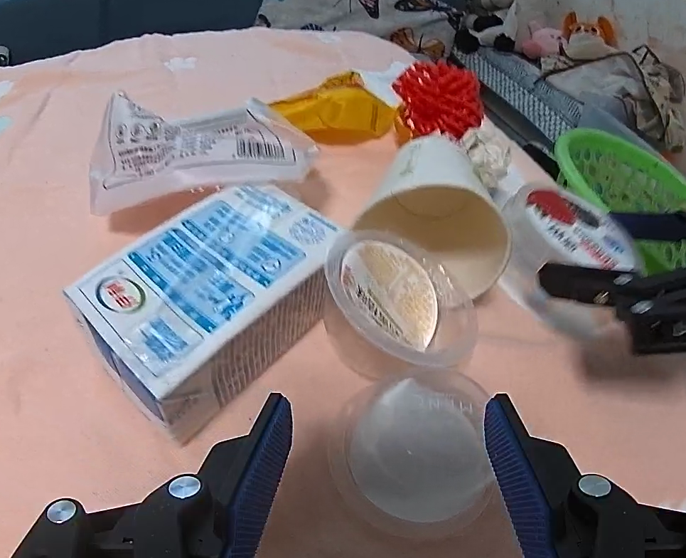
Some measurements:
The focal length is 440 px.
Distance from the yellow wrapper at column 337, row 112 to the tub at column 571, row 229? No need to be exact. -> It comes to 171 mm.
need distance pixel column 657, row 499 to the milk carton at column 202, row 293
No need to be exact. -> The distance is about 222 mm.
What's the distance from my viewpoint to pixel column 657, row 499? No need to be exact. -> 149 mm, roughly.
Which is closest to the camera between the small sealed pudding cup at column 394, row 293 and the tub at column 571, row 229? -> The small sealed pudding cup is closer to the camera.
What is the distance between the basket at column 628, row 179 and the paper cup at column 443, row 208, measured point to point? No need to be exact. -> 407 mm
depth from camera for the basket at column 628, row 179
No need to be exact. -> It's roughly 441 mm from the lens.
Which of the paper cup at column 443, row 208 and the yellow wrapper at column 337, row 112 is at the greater distance from the camera? -> The yellow wrapper is the farther one.
